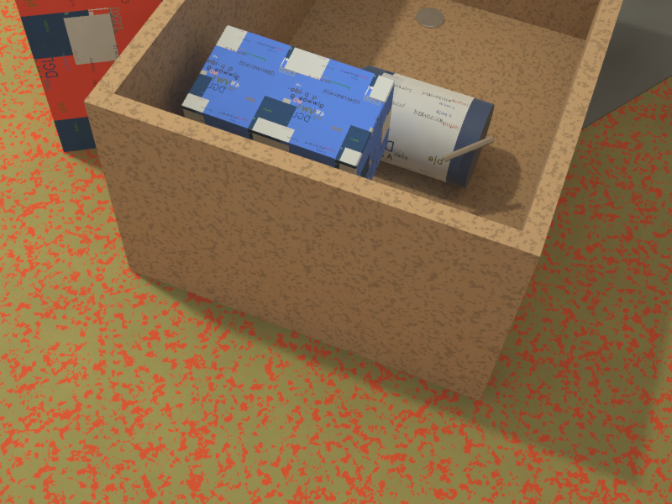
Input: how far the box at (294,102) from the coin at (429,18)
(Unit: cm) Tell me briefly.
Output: The distance is about 28.9 cm.
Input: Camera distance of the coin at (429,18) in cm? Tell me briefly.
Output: It's roughly 78.4 cm from the lens.
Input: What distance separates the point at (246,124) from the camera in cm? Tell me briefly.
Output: Roughly 53.5 cm from the viewpoint.
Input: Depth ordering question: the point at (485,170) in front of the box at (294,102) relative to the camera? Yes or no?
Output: No.
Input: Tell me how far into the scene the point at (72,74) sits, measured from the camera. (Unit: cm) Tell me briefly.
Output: 62.5 cm or so.
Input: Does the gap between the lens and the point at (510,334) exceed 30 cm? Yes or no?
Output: Yes.
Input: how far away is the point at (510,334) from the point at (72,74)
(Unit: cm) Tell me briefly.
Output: Roughly 35.8 cm.
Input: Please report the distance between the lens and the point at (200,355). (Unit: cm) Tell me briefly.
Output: Roughly 59.4 cm from the viewpoint.
